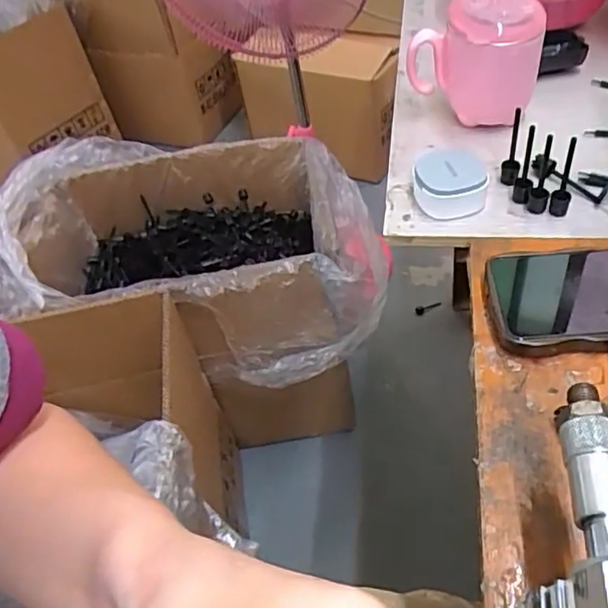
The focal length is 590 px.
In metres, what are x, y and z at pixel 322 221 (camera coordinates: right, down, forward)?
(0.030, -0.123, 0.887)

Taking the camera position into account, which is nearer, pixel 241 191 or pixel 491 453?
pixel 491 453

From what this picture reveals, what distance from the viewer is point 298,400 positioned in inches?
39.54

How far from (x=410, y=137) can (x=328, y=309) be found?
1.321 ft

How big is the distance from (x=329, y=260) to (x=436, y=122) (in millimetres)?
323

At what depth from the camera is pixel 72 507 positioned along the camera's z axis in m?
0.24

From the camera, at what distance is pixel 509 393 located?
1.074ft

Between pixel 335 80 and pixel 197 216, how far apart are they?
66.7 centimetres

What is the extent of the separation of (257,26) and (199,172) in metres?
0.26

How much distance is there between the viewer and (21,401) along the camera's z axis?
11.51 inches

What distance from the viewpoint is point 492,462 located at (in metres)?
0.30

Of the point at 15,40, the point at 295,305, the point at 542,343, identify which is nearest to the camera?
the point at 542,343

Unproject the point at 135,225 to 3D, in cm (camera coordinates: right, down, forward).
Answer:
(-30.4, -14.5, 115.6)

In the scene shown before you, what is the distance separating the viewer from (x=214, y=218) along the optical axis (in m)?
1.06

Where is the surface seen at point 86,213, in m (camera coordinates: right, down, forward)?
(-0.372, -0.158, 1.105)

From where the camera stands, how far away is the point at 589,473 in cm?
21.7

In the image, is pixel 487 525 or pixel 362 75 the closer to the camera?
pixel 487 525

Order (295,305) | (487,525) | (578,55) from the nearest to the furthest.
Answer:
(487,525) → (578,55) → (295,305)

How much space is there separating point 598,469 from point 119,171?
967mm

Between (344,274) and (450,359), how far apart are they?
477 mm

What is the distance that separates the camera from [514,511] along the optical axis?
0.28m

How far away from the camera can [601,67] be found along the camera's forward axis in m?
0.55

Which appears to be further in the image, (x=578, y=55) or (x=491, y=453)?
(x=578, y=55)
